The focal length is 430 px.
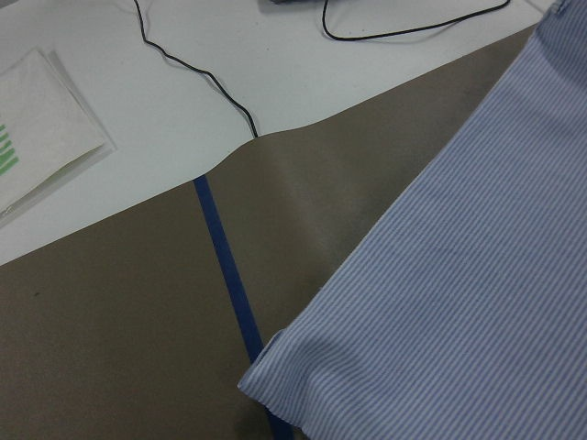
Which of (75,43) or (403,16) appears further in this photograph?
(75,43)

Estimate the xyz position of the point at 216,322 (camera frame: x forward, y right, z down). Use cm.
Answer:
(26.0, -4.7, 6.1)

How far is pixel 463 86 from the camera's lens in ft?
1.020

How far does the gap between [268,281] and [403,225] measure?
89 millimetres

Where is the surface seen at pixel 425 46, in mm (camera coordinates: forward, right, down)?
(493, 151, -204)

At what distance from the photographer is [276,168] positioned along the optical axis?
309mm

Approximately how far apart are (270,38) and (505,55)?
332 millimetres

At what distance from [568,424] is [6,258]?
0.518 metres

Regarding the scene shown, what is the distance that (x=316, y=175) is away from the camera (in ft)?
0.981

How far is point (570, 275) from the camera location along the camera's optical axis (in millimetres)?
227

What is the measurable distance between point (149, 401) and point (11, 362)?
10.8 cm

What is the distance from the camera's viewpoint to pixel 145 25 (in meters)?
0.644

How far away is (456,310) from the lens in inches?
8.88

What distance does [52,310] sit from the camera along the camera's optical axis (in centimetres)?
29.1

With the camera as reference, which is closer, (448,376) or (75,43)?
(448,376)

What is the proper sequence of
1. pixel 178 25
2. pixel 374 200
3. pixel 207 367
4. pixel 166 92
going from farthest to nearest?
pixel 178 25 > pixel 166 92 > pixel 374 200 > pixel 207 367

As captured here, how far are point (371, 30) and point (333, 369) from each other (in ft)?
1.475

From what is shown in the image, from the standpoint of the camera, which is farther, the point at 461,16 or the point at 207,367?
the point at 461,16

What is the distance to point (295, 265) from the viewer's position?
0.879ft

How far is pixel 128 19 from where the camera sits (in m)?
0.662

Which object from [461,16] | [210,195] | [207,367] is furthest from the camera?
[461,16]

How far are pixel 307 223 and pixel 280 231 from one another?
19 mm

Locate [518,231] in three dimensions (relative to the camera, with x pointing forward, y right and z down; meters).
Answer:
(0.242, 0.127, 0.005)
